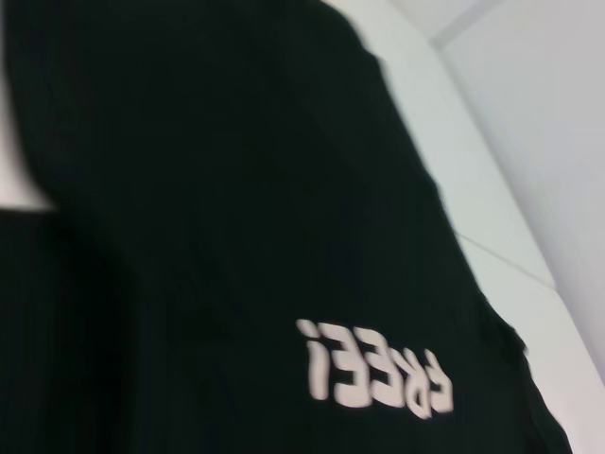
hey which is further back, the point at x=596, y=83 or the point at x=421, y=435

point at x=596, y=83

Is the shirt at x=236, y=189 nearer to the point the photo was taken from than the point at x=564, y=341? Write 1 for yes and 0 for no.

1

Need to know the nearer one: the point at x=547, y=394 or the point at x=463, y=148.

point at x=547, y=394

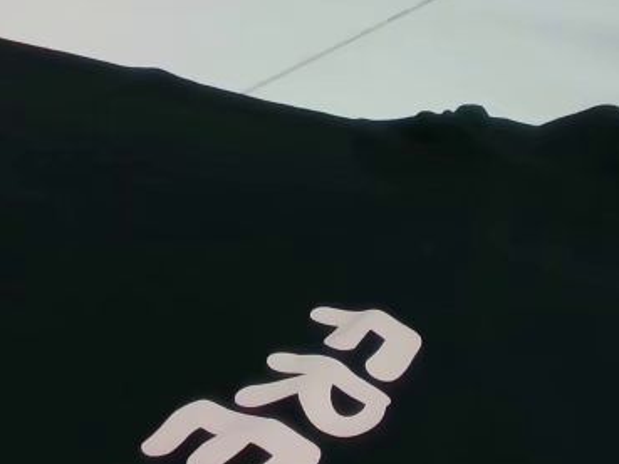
hey which is further back, the point at x=7, y=79 or the shirt at x=62, y=248

point at x=7, y=79

Is the point at x=338, y=221 nearer to the point the photo was taken from than the point at x=244, y=352? Write 1 for yes and 0 for no.

0

Need to know the nearer one: the lettering at x=279, y=463 or the point at x=56, y=226.

lettering at x=279, y=463

